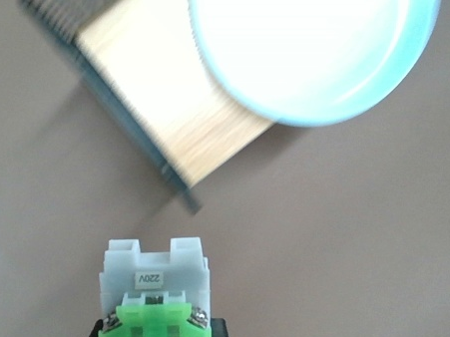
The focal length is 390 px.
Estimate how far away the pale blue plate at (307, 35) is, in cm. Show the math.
Actual size: about 18.1 cm
Opposite edges: (196, 38), (427, 38)
Apparent size = 427 - 196 = 231 px
Distance from the camera = focal length * actual size / apparent size = 390 * 18.1 / 231 = 30.6 cm
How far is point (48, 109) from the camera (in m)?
0.453
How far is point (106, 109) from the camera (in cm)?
45.8
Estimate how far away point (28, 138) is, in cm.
45.7
